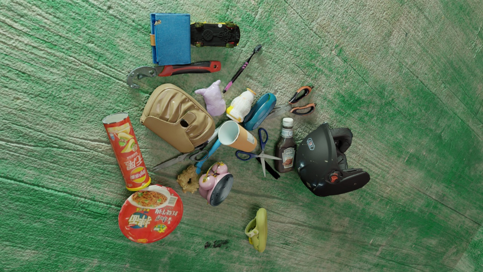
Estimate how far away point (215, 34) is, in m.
0.947
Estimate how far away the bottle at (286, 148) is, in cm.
122.4
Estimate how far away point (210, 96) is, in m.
1.018
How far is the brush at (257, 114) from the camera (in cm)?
110.4
